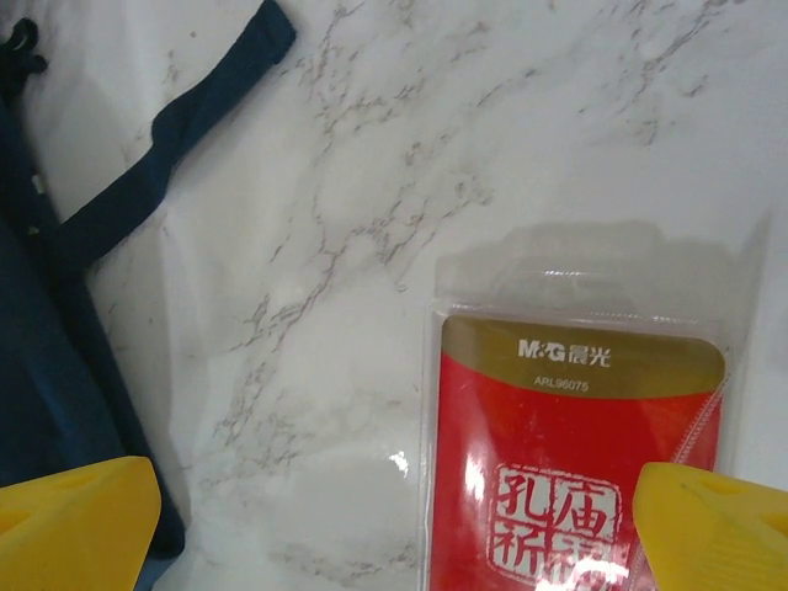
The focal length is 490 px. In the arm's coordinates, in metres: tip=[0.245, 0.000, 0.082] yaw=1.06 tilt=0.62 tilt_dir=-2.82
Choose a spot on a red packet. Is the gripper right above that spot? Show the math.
Red packet: pixel (554, 413)
Going straight down, the gripper lands at: (495, 412)
Gap right in the image ~ 0.018 m
Gap up in the image ~ 0.002 m
Image right, in the arm's axes = (cos(yaw), sin(yaw)) = (cos(1.06), sin(1.06)) = (0.489, 0.872)
Image up, in the arm's axes = (-sin(yaw), cos(yaw)) = (-0.872, 0.489)
Move = gap right * image right + gap up * image up = 0.018 * (0.489, 0.872) + 0.002 * (-0.872, 0.489) = (0.007, 0.017) m
Target = tip + move = (0.245, 0.000) + (0.007, 0.017) = (0.252, 0.017) m
Length of the move = sqrt(0.007**2 + 0.017**2) = 0.018 m
Lined up (within 0.02 m)? 0.018 < 0.02, so yes
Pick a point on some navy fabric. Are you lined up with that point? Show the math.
Navy fabric: pixel (67, 411)
Going straight down, the gripper lands at: (495, 412)
Gap right in the image ~ -0.176 m
Gap up in the image ~ -0.015 m
Image right, in the arm's axes = (cos(yaw), sin(yaw)) = (cos(1.06), sin(1.06)) = (0.489, 0.872)
Image up, in the arm's axes = (-sin(yaw), cos(yaw)) = (-0.872, 0.489)
Move = gap right * image right + gap up * image up = -0.176 * (0.489, 0.872) + (-0.015) * (-0.872, 0.489) = (-0.073, -0.161) m
Target = tip + move = (0.245, 0.000) + (-0.073, -0.161) = (0.172, -0.161) m
Length of the move = sqrt((-0.073)**2 + (-0.161)**2) = 0.177 m
Lined up (within 0.02 m)? 0.177 >= 0.02, so no
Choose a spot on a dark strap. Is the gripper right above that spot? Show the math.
Dark strap: pixel (132, 197)
Going straight down, the gripper lands at: (495, 412)
Gap right in the image ~ -0.174 m
Gap up in the image ~ 0.080 m
Image right, in the arm's axes = (cos(yaw), sin(yaw)) = (cos(1.06), sin(1.06)) = (0.489, 0.872)
Image up, in the arm's axes = (-sin(yaw), cos(yaw)) = (-0.872, 0.489)
Move = gap right * image right + gap up * image up = -0.174 * (0.489, 0.872) + 0.080 * (-0.872, 0.489) = (-0.155, -0.113) m
Target = tip + move = (0.245, 0.000) + (-0.155, -0.113) = (0.090, -0.113) m
Length of the move = sqrt((-0.155)**2 + (-0.113)**2) = 0.192 m
Lined up (within 0.02 m)? 0.192 >= 0.02, so no
